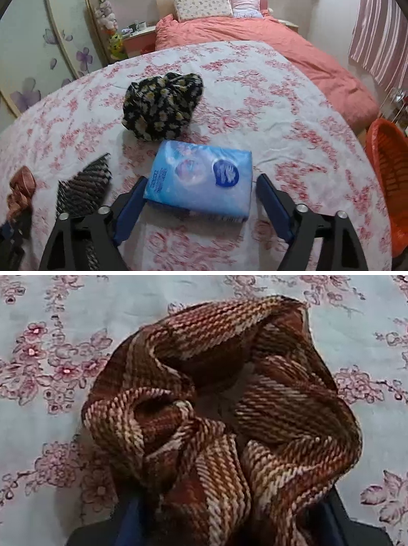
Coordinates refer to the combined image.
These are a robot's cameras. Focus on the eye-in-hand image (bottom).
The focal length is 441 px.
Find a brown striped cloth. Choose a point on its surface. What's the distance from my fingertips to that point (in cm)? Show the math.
Where the fingertips would meet: pixel (233, 502), depth: about 13.1 cm
Brown striped cloth: pixel (229, 443), depth: about 10.8 cm
Forward = object depth - fingertip depth = 10.8 - 13.1 = -2.3 cm
Right of the fingertips: about -0.1 cm
Down from the fingertips: about -2.1 cm
Total distance = sqrt(forward^2 + right^2 + down^2) = sqrt((-2.3)^2 + (-0.1)^2 + (-2.1)^2) = 3.1 cm
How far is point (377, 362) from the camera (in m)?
0.165
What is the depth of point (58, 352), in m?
0.162
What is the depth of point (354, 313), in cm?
18.2
